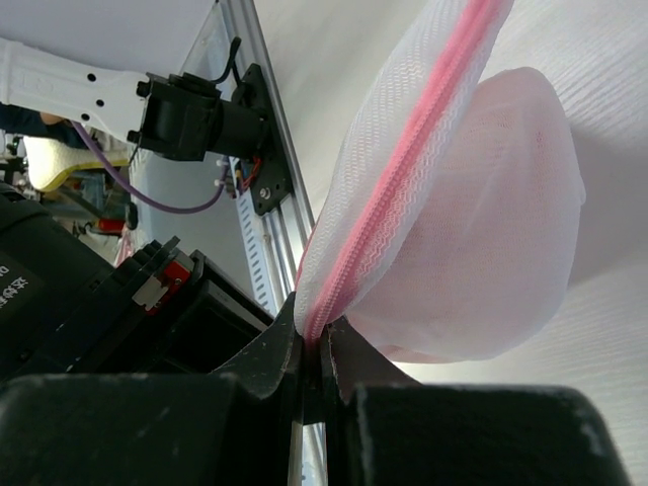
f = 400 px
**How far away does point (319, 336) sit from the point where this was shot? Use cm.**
Depth: 10 cm.

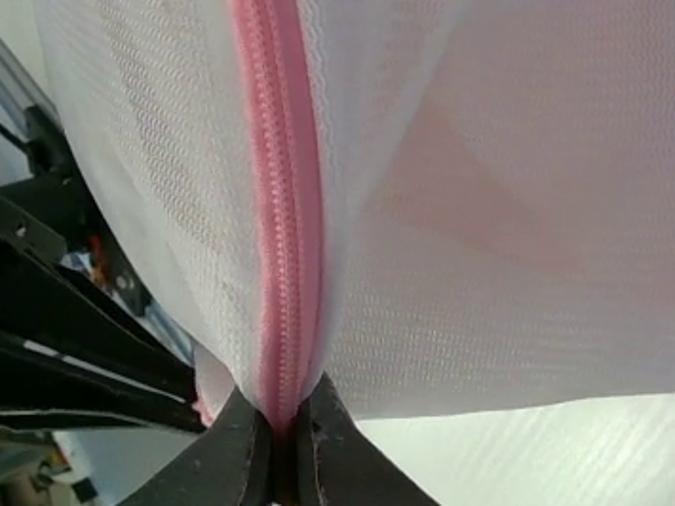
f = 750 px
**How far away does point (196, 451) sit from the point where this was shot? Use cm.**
Depth: 10 cm.

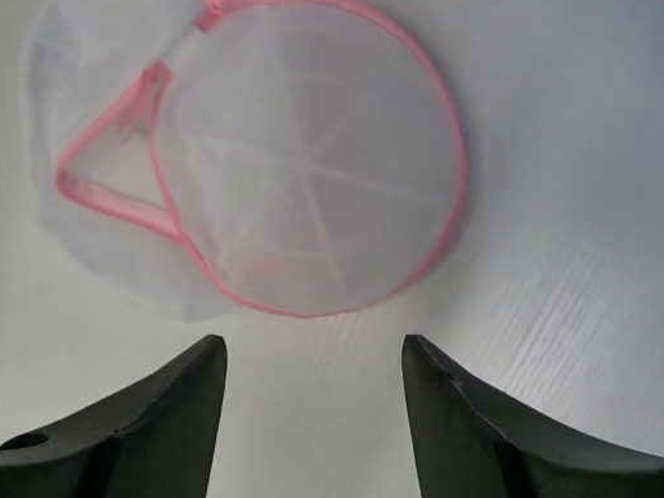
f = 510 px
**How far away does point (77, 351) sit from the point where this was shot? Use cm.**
Depth: 33 cm.

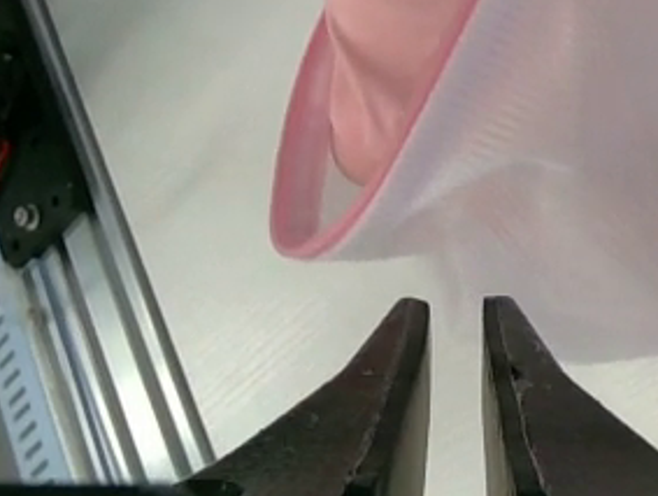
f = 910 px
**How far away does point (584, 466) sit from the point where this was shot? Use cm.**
Depth: 8 cm.

